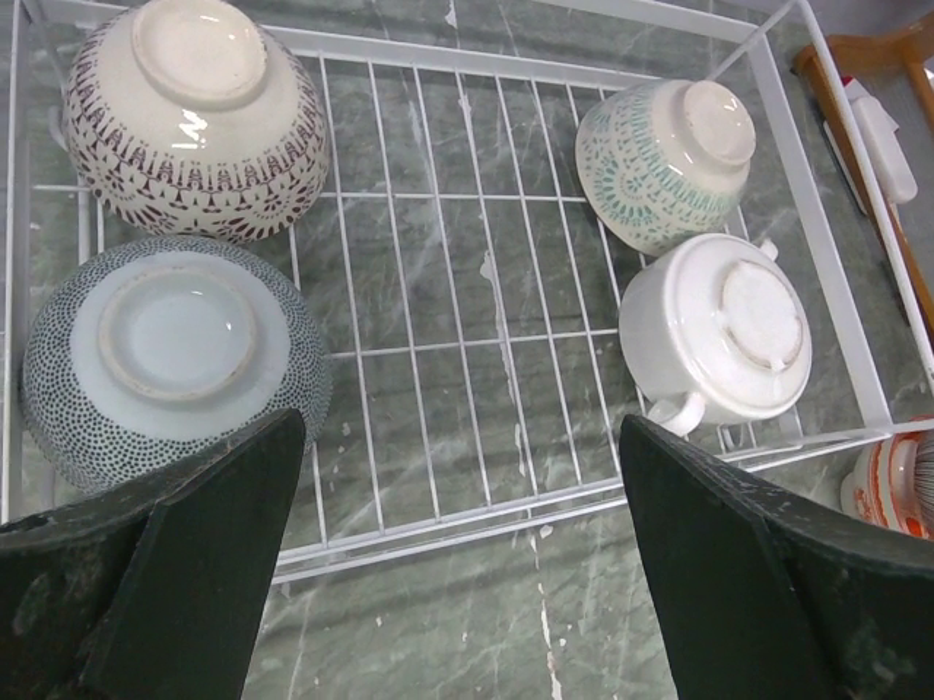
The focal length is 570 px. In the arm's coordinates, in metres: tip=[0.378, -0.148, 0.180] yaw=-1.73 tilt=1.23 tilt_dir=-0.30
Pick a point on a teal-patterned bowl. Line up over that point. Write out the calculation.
Teal-patterned bowl: at (664, 146)
Where the gripper would land: (354, 486)
Gap right in the picture ≈ 0.139 m
Gap up in the picture ≈ 0.180 m
Picture right, in the arm's axes = (cos(yaw), sin(yaw)) = (cos(-1.73), sin(-1.73)) = (-0.159, -0.987)
Picture up, in the arm's axes = (-sin(yaw), cos(yaw)) = (0.987, -0.159)
Move = gap right × picture right + gap up × picture up = 0.139 × (-0.159, -0.987) + 0.180 × (0.987, -0.159) = (0.156, -0.166) m
New position = tip + move = (0.378, -0.148) + (0.156, -0.166) = (0.534, -0.314) m
Distance to move = √(0.156² + (-0.166)²) = 0.228 m
Lined up before the move (within 0.02 m)? 0.228 ≥ 0.02, so no
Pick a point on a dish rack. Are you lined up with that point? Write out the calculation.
Dish rack: at (482, 312)
Where the gripper would land: (354, 486)
Gap right in the picture ≈ 0.071 m
Gap up in the picture ≈ 0.109 m
Picture right, in the arm's axes = (cos(yaw), sin(yaw)) = (cos(-1.73), sin(-1.73)) = (-0.159, -0.987)
Picture up, in the arm's axes = (-sin(yaw), cos(yaw)) = (0.987, -0.159)
Move = gap right × picture right + gap up × picture up = 0.071 × (-0.159, -0.987) + 0.109 × (0.987, -0.159) = (0.096, -0.087) m
New position = tip + move = (0.378, -0.148) + (0.096, -0.087) = (0.474, -0.235) m
Distance to move = √(0.096² + (-0.087)²) = 0.130 m
Lined up (within 0.02 m)? 0.130 ≥ 0.02, so no
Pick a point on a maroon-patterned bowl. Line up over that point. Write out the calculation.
Maroon-patterned bowl: at (197, 123)
Where the gripper would land: (354, 486)
Gap right in the picture ≈ -0.089 m
Gap up in the picture ≈ 0.124 m
Picture right, in the arm's axes = (cos(yaw), sin(yaw)) = (cos(-1.73), sin(-1.73)) = (-0.159, -0.987)
Picture up, in the arm's axes = (-sin(yaw), cos(yaw)) = (0.987, -0.159)
Move = gap right × picture right + gap up × picture up = -0.089 × (-0.159, -0.987) + 0.124 × (0.987, -0.159) = (0.137, 0.068) m
New position = tip + move = (0.378, -0.148) + (0.137, 0.068) = (0.515, -0.080) m
Distance to move = √(0.137² + 0.068²) = 0.153 m
Lined up before the move (within 0.02 m)? 0.153 ≥ 0.02, so no
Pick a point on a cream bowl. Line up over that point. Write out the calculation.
Cream bowl: at (718, 328)
Where the gripper would land: (354, 486)
Gap right in the picture ≈ 0.162 m
Gap up in the picture ≈ 0.077 m
Picture right, in the arm's axes = (cos(yaw), sin(yaw)) = (cos(-1.73), sin(-1.73)) = (-0.159, -0.987)
Picture up, in the arm's axes = (-sin(yaw), cos(yaw)) = (0.987, -0.159)
Move = gap right × picture right + gap up × picture up = 0.162 × (-0.159, -0.987) + 0.077 × (0.987, -0.159) = (0.050, -0.172) m
New position = tip + move = (0.378, -0.148) + (0.050, -0.172) = (0.428, -0.320) m
Distance to move = √(0.050² + (-0.172)²) = 0.179 m
Lined up before the move (within 0.02 m)? 0.179 ≥ 0.02, so no
